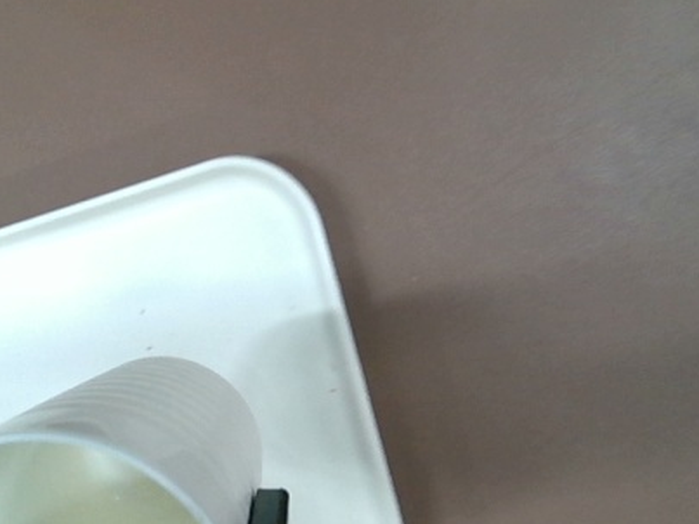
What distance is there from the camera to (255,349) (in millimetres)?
248

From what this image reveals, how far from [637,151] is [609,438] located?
9.8cm

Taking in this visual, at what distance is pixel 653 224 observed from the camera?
0.23m

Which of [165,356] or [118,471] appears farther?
[165,356]

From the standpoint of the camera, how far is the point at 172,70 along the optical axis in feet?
0.83

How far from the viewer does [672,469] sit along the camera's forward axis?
0.772 feet

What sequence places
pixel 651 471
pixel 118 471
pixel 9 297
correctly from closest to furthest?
1. pixel 118 471
2. pixel 651 471
3. pixel 9 297

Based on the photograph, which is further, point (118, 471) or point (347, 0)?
point (347, 0)

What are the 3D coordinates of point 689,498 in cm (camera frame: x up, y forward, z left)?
(-8.1, 23.5, -11.5)

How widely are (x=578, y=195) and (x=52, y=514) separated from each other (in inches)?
7.54

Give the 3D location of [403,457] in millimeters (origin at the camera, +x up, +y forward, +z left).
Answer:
(-72, 246, -19)

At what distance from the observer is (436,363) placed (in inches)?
9.62

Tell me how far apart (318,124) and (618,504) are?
0.17m

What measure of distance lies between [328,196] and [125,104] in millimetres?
88

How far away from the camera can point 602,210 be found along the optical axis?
236 mm

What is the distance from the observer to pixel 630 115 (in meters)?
0.23

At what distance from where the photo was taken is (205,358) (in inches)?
9.91

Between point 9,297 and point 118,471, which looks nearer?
point 118,471

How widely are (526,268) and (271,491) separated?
0.13 m

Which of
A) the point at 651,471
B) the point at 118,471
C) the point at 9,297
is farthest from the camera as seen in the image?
the point at 9,297

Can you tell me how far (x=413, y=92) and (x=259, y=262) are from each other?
0.08 m

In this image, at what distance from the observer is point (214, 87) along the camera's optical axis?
25.1 centimetres

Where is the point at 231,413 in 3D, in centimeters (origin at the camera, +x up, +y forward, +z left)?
(-4.4, 19.1, 3.4)
